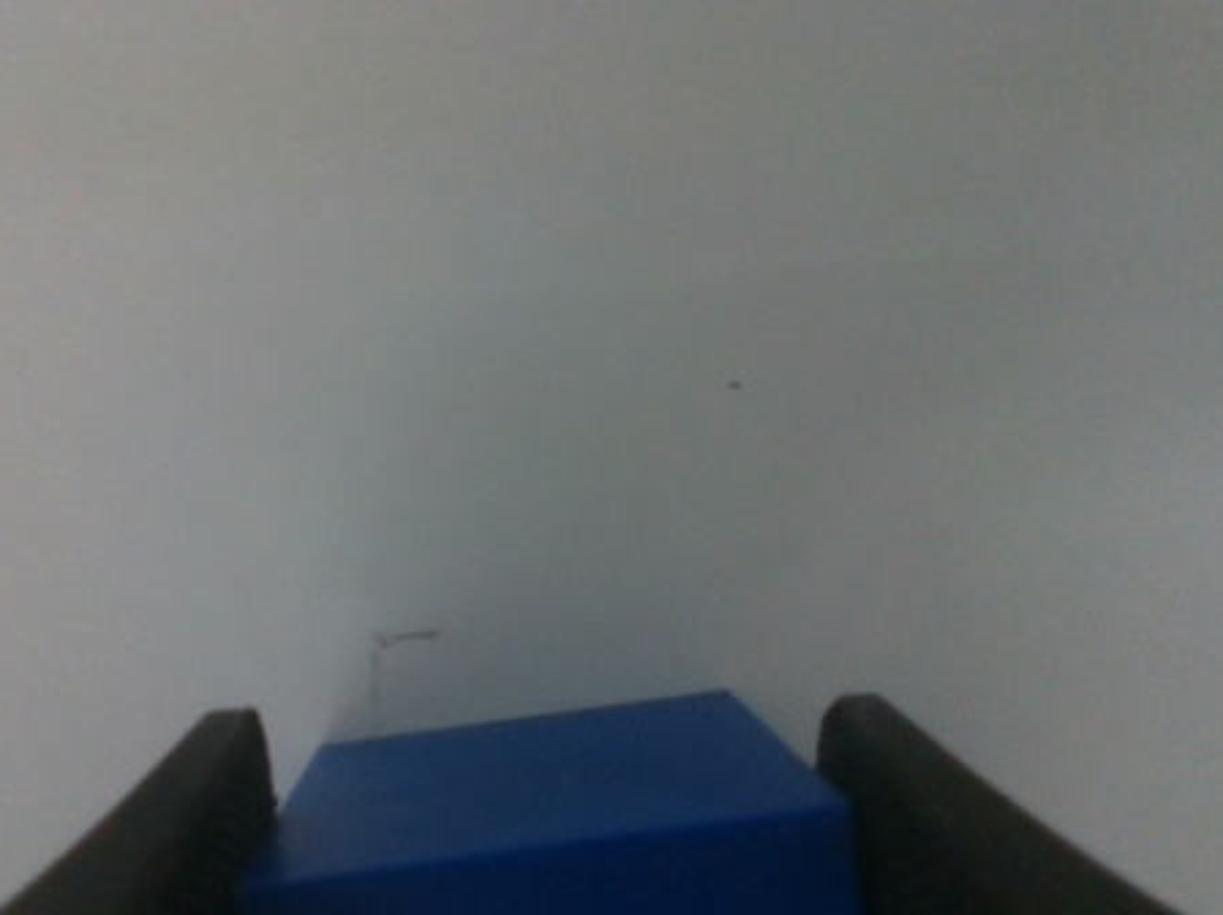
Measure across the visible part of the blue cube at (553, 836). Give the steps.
True span ≈ 5.3 cm
Endpoints: (273, 836), (851, 836)
Apparent span = 851 - 273 = 578 px
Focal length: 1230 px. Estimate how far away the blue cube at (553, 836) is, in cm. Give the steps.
Depth = focal length * true span / apparent span = 1230 * 5.3 / 578 = 11.3 cm
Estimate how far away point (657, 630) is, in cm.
15.8
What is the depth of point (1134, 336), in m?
0.163
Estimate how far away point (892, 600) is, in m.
0.160
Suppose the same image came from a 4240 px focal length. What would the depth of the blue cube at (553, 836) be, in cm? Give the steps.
Depth = focal length * true span / apparent span = 4240 * 5.3 / 578 = 38.9 cm
